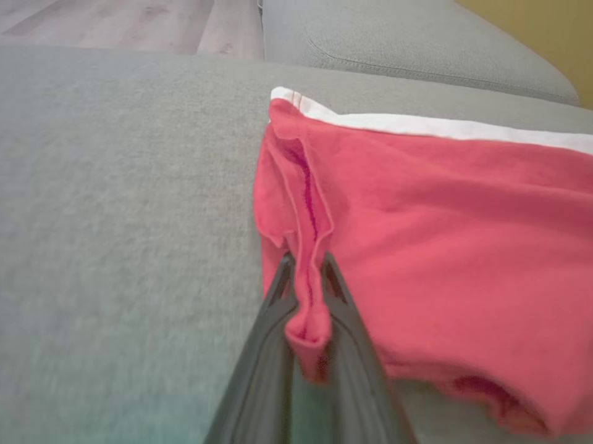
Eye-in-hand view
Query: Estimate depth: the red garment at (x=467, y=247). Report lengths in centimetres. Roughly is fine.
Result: 12 cm.
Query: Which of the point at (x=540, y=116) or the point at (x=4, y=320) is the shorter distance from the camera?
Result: The point at (x=4, y=320).
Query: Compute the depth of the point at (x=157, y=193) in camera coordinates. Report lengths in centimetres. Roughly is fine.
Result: 14 cm.
